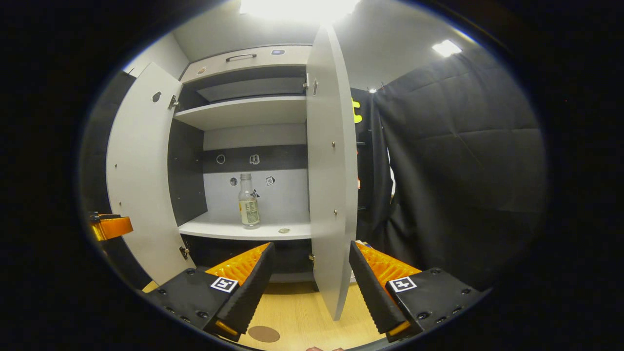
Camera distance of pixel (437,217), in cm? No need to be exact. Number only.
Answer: 60
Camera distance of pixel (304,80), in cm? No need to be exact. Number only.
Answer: 47
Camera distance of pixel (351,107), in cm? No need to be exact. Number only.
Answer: 15
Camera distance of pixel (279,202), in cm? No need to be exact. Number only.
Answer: 64
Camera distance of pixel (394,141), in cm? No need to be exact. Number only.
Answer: 93
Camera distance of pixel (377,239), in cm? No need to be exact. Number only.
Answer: 103
